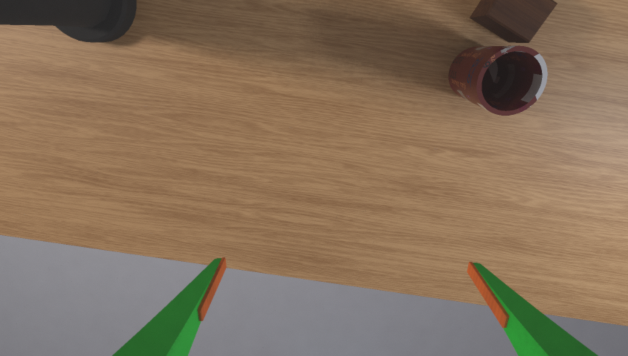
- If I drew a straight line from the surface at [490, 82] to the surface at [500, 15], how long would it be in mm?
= 74
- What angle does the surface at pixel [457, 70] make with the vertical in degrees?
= 1
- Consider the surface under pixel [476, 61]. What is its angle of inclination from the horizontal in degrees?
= 89
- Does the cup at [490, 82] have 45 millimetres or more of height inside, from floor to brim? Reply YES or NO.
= YES
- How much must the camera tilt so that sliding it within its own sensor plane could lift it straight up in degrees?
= 68
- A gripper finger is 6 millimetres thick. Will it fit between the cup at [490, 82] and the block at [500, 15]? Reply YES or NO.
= YES
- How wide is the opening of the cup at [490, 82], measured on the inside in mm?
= 47
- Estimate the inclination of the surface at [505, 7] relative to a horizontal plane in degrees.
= 0
